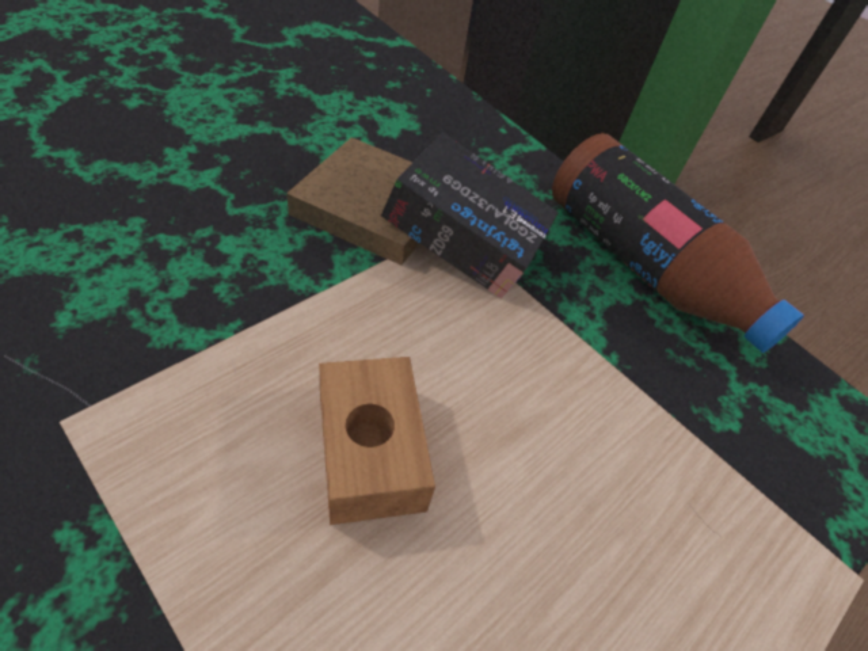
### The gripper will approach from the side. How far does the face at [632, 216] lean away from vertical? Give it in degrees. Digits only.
32

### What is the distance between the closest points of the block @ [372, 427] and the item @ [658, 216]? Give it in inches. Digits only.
6.7

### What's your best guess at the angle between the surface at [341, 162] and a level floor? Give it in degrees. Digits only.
0

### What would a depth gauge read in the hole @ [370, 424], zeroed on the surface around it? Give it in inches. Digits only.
0.7

